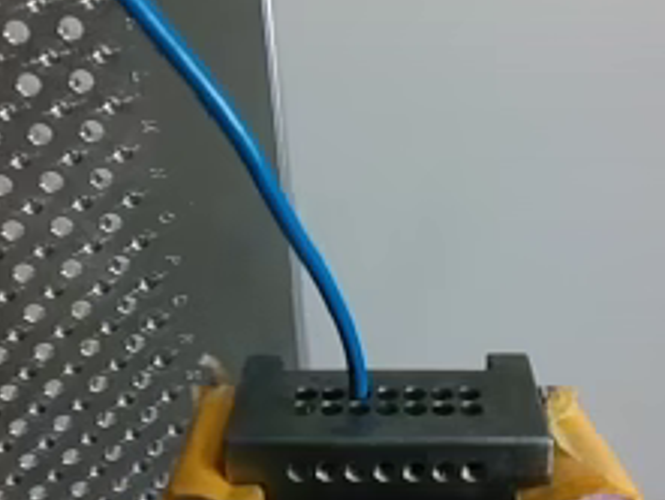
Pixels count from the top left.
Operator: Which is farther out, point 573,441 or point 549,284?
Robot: Point 549,284 is deeper.
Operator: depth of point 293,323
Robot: Its depth is about 0.411 meters.
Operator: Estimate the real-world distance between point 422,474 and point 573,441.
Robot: Looks like 0.021 meters.
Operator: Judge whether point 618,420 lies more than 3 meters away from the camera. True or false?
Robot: False.
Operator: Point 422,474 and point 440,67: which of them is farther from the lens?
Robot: I think point 440,67.
